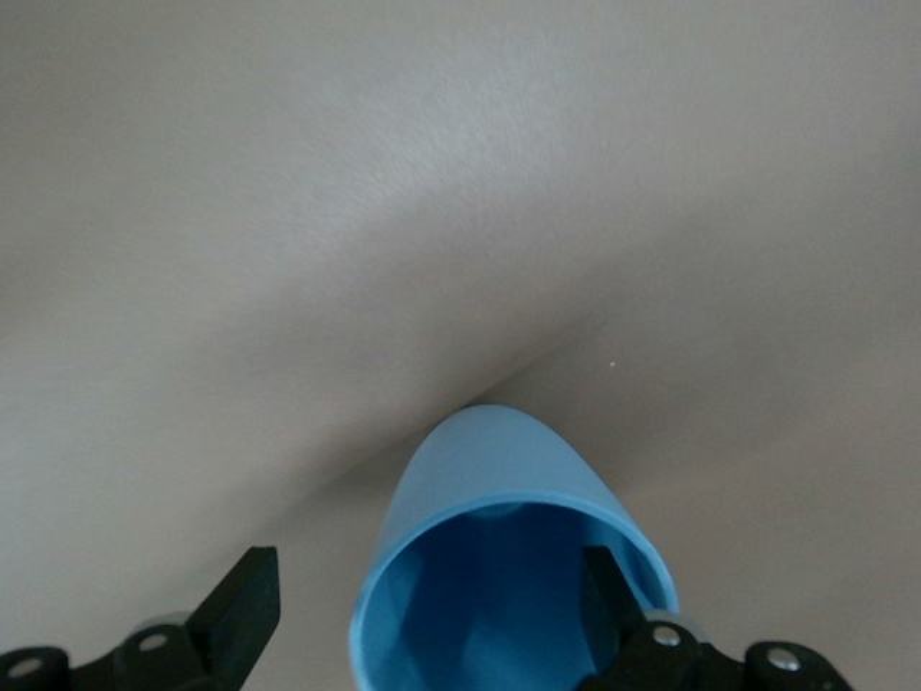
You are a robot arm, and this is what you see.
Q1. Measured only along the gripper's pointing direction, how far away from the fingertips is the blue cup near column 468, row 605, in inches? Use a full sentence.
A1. The along-axis distance from the fingertips to the blue cup near column 468, row 605 works out to 2 in.

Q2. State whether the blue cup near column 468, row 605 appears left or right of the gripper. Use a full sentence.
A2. In this image, the blue cup near column 468, row 605 sits on the gripper's right.

